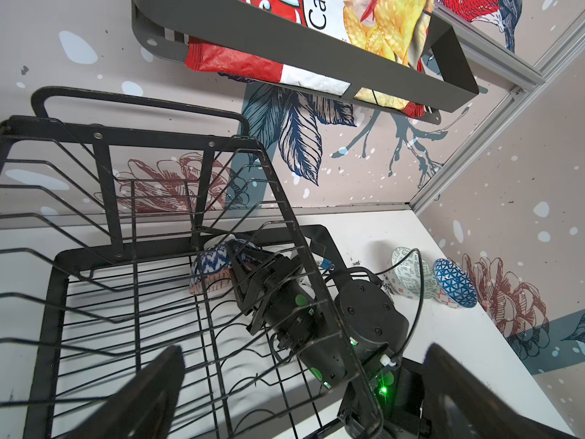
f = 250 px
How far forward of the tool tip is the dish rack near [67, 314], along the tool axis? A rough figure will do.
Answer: 16 cm
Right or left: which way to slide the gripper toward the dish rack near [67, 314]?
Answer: left
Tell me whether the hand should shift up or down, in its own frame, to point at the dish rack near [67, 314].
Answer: down
